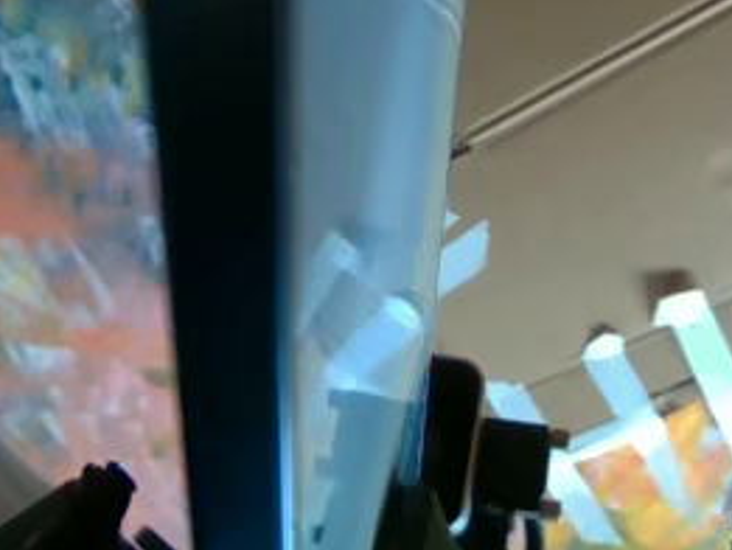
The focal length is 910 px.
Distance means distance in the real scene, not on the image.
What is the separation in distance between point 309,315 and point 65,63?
108.0cm

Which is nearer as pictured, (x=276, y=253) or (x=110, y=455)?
(x=276, y=253)

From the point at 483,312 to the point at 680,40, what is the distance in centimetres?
39.5

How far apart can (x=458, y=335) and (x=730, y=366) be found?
32.8cm

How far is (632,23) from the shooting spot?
34.31 inches

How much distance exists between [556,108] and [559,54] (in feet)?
0.19

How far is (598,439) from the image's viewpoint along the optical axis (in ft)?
3.82

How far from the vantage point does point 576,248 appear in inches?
40.23

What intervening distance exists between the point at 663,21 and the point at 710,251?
27.2cm

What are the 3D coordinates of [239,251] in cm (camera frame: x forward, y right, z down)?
(5.5, -0.7, -0.1)

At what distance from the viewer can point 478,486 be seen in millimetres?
223

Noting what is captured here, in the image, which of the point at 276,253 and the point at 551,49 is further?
the point at 551,49

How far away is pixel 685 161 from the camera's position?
3.079ft

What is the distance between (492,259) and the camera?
1.05 meters

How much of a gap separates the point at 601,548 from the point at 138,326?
698 mm

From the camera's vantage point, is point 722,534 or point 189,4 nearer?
point 189,4

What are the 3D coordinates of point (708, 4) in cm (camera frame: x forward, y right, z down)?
(84.5, 33.4, -26.3)

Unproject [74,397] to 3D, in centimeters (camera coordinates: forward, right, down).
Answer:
(134.0, -40.6, 16.9)

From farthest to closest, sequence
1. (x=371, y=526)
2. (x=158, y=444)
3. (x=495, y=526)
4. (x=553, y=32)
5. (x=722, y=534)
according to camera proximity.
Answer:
(x=158, y=444) > (x=722, y=534) > (x=553, y=32) > (x=495, y=526) > (x=371, y=526)

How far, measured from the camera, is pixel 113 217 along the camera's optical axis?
1163 mm

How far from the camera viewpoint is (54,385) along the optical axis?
1.34m

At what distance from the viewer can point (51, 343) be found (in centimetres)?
129.6

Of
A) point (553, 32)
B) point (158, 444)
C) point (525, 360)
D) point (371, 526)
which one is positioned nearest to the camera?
point (371, 526)
